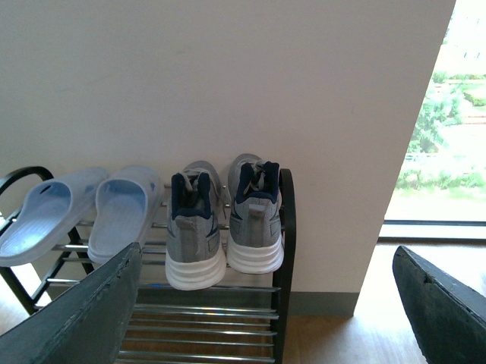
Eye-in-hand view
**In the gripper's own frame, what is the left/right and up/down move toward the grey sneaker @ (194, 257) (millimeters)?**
left: 74 mm, down: 217 mm

